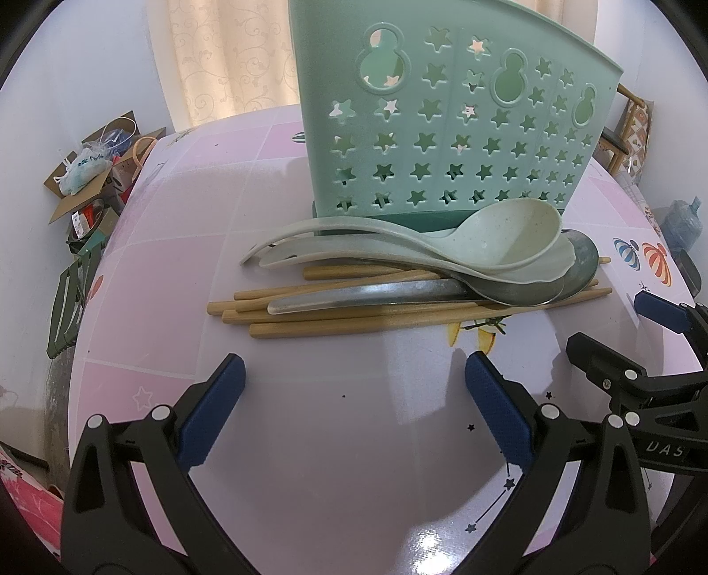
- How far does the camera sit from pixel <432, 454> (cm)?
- Roughly 10.4 cm from the viewpoint.
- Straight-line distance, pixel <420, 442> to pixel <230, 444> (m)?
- 0.091 m
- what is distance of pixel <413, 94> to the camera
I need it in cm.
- Around 9.8 cm.
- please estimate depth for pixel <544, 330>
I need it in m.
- Approximately 0.136 m.
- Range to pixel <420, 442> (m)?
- Approximately 0.108 m.
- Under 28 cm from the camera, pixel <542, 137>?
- yes
